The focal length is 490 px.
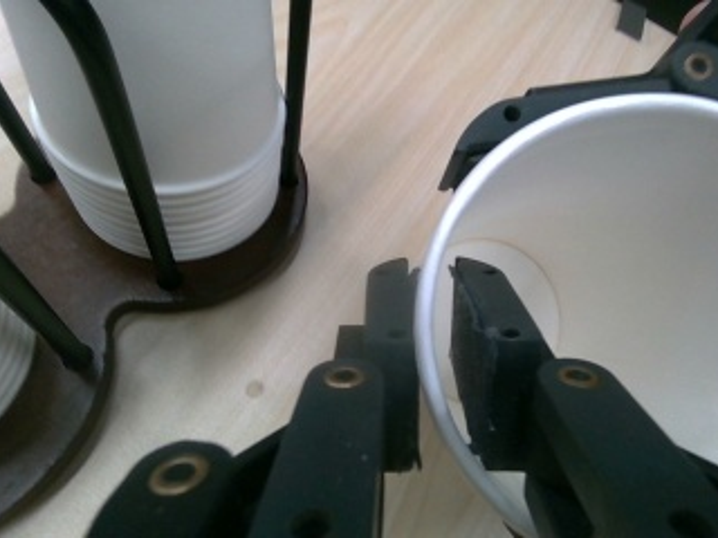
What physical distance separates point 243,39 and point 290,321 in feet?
0.341

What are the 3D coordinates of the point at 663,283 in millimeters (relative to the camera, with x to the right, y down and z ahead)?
(67, 3, 103)

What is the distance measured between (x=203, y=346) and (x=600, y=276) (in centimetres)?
13.6

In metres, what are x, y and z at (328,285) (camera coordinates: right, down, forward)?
(-0.012, 0.007, 0.202)

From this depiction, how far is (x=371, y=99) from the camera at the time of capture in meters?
0.258

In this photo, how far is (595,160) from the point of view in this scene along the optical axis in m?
0.084

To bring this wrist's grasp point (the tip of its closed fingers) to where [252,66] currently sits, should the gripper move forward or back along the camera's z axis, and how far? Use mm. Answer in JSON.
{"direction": "forward", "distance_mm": 22}

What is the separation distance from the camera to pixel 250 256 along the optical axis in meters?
0.189

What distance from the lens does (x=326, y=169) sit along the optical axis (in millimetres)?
230

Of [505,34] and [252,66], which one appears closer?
[252,66]

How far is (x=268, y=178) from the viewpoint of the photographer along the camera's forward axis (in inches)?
6.87

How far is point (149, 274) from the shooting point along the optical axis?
6.98 inches

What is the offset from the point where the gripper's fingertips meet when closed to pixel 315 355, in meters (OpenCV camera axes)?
(-0.033, 0.027, 0.075)

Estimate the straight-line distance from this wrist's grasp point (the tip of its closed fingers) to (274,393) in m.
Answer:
0.089

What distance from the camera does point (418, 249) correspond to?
219 millimetres

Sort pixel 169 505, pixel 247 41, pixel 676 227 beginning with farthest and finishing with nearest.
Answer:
pixel 247 41 → pixel 676 227 → pixel 169 505

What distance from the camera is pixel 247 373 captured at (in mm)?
179

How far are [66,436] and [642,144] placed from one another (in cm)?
17.1

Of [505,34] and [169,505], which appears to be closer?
[169,505]

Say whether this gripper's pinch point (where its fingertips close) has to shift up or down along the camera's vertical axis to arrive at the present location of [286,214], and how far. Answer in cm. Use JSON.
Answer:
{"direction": "up", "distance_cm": 2.9}

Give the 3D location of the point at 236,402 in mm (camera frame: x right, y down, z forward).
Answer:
(-43, 47, 174)

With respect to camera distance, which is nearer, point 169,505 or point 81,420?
point 169,505

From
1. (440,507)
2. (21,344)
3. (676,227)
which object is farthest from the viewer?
(440,507)

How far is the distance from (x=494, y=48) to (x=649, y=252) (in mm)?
240

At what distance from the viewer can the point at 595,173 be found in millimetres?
89

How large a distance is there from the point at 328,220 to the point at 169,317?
77mm
